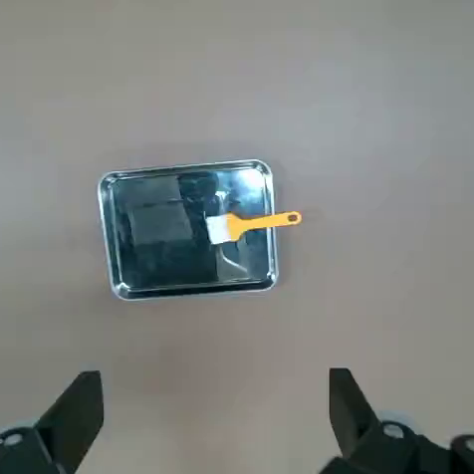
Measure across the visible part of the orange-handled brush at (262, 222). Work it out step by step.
Real size ~ 14.6 cm
Edges: (208, 230), (301, 217)
Size in pixels = sqrt((301 - 208)**2 + (230 - 217)**2) = 94 px
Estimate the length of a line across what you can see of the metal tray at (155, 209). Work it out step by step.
Real size ~ 20.3 cm
Edges: (183, 166), (193, 293)
Size in pixels = sqrt((193 - 183)**2 + (293 - 166)**2) = 127 px
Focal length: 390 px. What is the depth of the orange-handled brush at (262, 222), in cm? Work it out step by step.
Distance from the camera = focal length * real size / size in pixels = 390 * 14.6 / 94 = 60.6 cm
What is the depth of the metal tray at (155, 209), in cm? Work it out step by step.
Distance from the camera = focal length * real size / size in pixels = 390 * 20.3 / 127 = 62.3 cm
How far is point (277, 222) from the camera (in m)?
0.582
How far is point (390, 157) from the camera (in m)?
0.593
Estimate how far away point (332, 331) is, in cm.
63.9
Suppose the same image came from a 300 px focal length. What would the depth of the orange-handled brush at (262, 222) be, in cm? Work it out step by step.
Distance from the camera = focal length * real size / size in pixels = 300 * 14.6 / 94 = 46.6 cm
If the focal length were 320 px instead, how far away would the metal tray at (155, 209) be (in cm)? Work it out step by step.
Distance from the camera = focal length * real size / size in pixels = 320 * 20.3 / 127 = 51.1 cm
